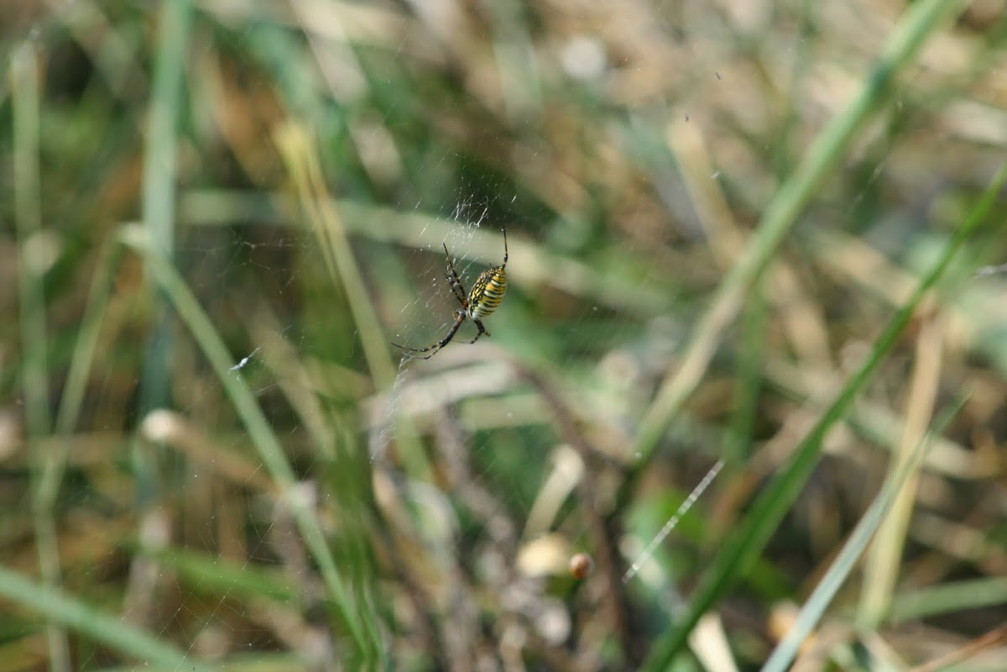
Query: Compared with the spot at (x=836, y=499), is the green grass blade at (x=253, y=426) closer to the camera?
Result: yes
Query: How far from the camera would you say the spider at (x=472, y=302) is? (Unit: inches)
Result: approx. 17.2 inches
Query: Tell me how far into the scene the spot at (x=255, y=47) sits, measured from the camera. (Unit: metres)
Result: approx. 0.515 metres
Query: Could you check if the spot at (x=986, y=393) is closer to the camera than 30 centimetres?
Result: no
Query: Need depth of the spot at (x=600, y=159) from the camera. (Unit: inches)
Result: approx. 21.4 inches
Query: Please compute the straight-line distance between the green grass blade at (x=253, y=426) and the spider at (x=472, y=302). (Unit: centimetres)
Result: approx. 10.4 centimetres
